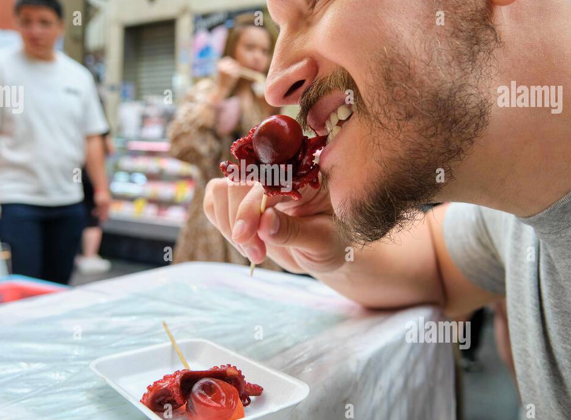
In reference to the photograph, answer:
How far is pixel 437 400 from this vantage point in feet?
5.94

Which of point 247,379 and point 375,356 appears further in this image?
point 375,356

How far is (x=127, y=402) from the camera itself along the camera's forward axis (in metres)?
1.04

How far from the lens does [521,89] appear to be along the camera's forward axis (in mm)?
1180

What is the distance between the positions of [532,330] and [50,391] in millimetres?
1214

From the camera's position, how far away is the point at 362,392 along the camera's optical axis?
131cm

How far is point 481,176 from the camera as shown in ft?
4.12

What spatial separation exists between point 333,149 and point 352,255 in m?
0.50

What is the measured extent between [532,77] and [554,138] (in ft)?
0.47

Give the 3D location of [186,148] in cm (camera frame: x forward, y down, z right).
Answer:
(340, -39, -63)

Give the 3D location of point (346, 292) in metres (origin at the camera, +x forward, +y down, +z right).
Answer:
(1.73, 0.26, 0.19)

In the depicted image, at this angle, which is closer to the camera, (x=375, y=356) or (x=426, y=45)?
(x=426, y=45)

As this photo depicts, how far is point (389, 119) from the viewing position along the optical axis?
1.12 metres

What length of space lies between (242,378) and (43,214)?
3.14 metres

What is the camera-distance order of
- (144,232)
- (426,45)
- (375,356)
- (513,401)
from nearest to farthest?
1. (426,45)
2. (375,356)
3. (513,401)
4. (144,232)

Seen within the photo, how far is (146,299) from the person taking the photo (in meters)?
1.72

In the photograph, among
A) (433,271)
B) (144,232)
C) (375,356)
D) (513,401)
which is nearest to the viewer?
(375,356)

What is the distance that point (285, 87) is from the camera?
1197mm

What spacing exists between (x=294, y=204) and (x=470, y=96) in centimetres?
56

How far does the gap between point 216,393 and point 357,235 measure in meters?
0.48

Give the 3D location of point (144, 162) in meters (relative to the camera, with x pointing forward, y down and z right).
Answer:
(8.60, -0.77, -2.29)

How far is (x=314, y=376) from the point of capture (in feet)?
3.95
